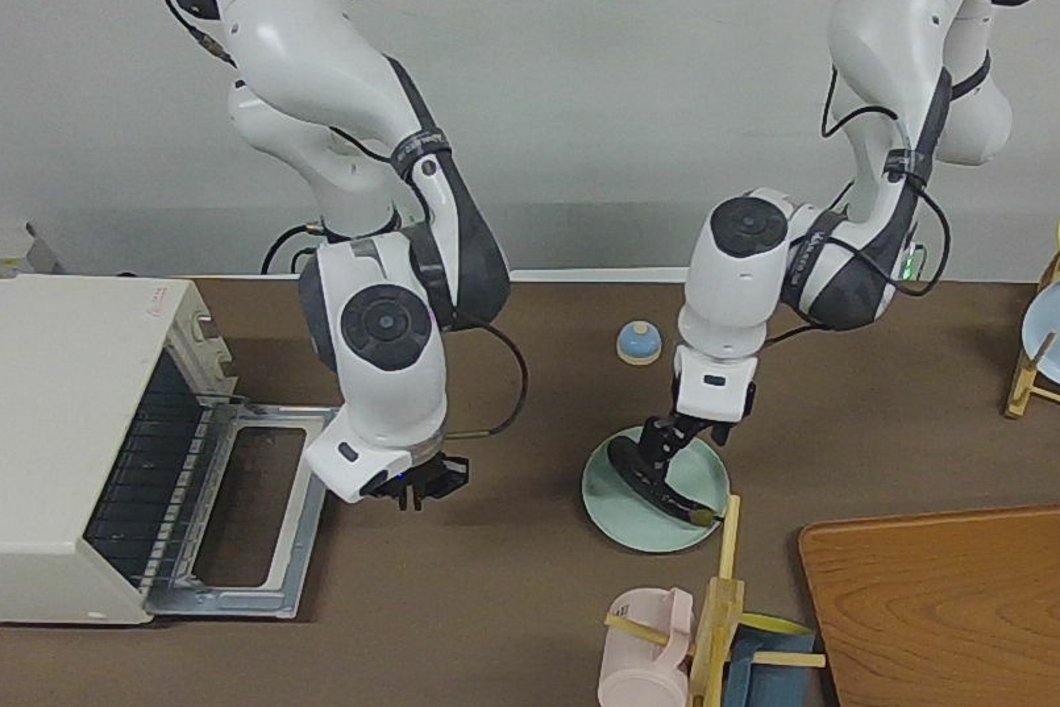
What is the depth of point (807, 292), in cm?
76.9
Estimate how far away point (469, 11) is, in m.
1.506
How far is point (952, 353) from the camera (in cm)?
117.0
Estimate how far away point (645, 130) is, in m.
1.739
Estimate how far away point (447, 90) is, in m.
1.635
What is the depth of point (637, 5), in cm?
151.6
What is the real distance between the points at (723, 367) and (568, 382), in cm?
38.8
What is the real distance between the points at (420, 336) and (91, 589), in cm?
46.8
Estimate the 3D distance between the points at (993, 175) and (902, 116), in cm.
129.3
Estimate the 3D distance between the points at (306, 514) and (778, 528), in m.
0.571
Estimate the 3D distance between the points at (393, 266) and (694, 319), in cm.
27.1
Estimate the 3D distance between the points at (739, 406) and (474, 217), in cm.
30.1
